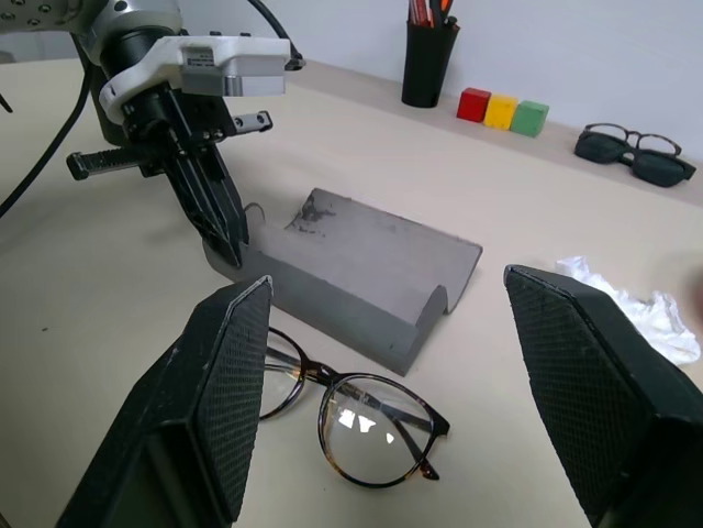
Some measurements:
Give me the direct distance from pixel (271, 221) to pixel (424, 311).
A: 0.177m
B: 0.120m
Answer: A
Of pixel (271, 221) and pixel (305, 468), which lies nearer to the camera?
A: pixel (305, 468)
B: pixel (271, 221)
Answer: A
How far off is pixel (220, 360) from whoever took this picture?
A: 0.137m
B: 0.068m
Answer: B
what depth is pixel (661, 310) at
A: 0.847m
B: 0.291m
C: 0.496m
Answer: B
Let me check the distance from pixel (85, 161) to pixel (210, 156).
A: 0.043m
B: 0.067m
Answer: B
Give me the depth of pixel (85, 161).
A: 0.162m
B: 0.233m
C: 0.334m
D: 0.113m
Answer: B
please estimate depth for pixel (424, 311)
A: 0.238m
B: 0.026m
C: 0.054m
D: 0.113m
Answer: A
